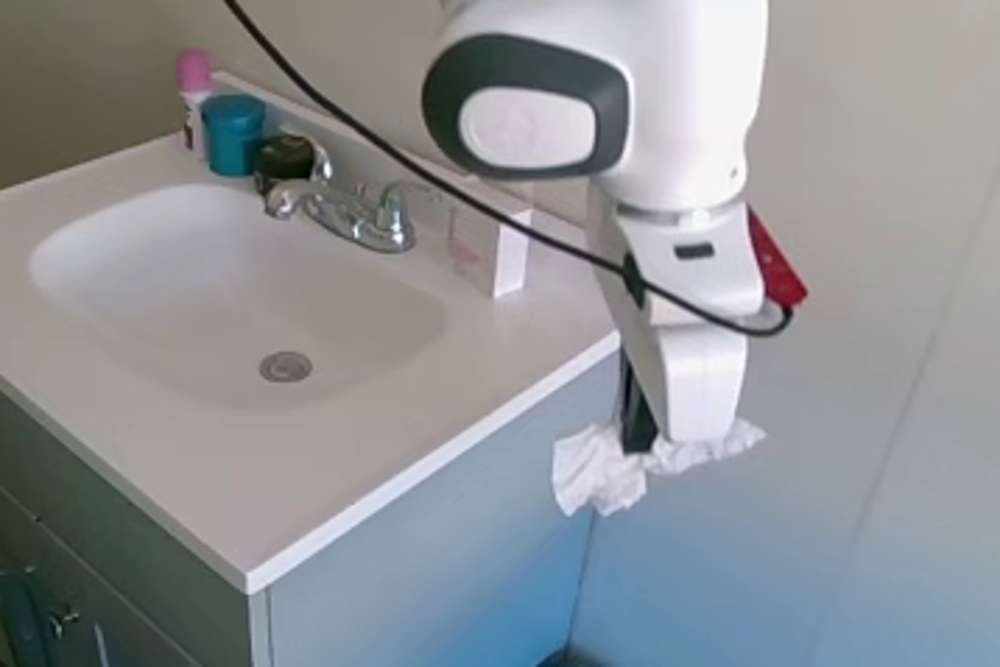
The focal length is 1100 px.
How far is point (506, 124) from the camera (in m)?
0.568
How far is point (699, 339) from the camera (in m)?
0.593
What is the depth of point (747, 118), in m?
0.576
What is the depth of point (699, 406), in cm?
61.1
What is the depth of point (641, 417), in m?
0.728
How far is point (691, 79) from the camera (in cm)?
55.1
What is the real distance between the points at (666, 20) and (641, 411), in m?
0.273
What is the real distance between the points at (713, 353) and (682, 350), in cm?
1.7
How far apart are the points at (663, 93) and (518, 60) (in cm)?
7.7
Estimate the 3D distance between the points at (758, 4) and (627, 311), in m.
0.206
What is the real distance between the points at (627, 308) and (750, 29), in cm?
19.4
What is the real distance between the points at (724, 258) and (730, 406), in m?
0.084
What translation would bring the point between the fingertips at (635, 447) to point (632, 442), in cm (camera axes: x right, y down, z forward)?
-0.6, -0.5, -1.8
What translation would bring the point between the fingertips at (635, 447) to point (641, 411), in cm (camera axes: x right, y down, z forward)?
-0.5, -2.7, -4.2
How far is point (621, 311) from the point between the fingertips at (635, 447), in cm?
11.6
